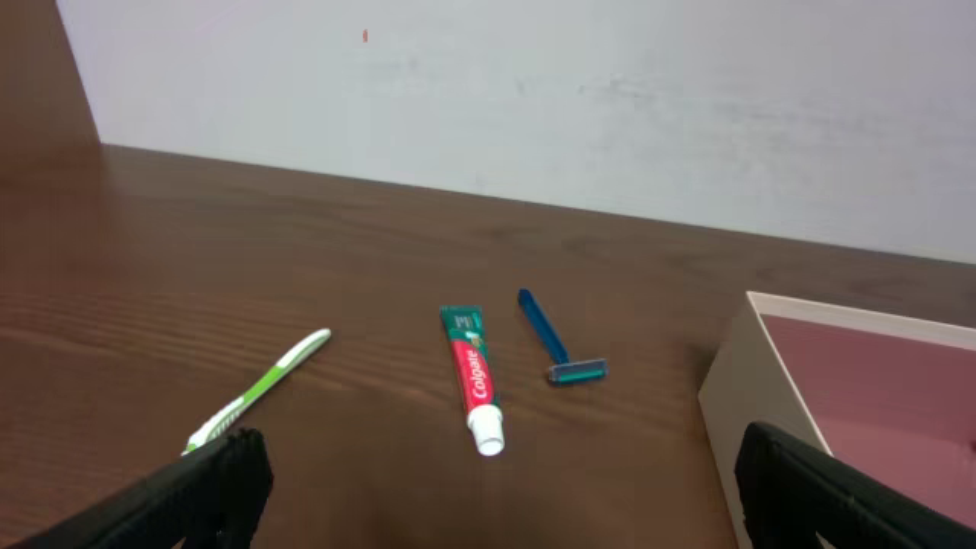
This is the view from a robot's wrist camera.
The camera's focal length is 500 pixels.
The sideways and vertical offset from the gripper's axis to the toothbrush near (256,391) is 14.8 cm to the left and 13.0 cm down.
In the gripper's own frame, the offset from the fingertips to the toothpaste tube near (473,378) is 1.2 cm to the left, 13.2 cm down and 19.2 cm forward.
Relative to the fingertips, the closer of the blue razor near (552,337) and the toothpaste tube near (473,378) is the toothpaste tube.
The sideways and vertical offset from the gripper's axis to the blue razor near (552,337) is 4.7 cm to the right and 13.9 cm down.
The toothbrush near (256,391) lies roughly 26.4 cm from the fingertips.
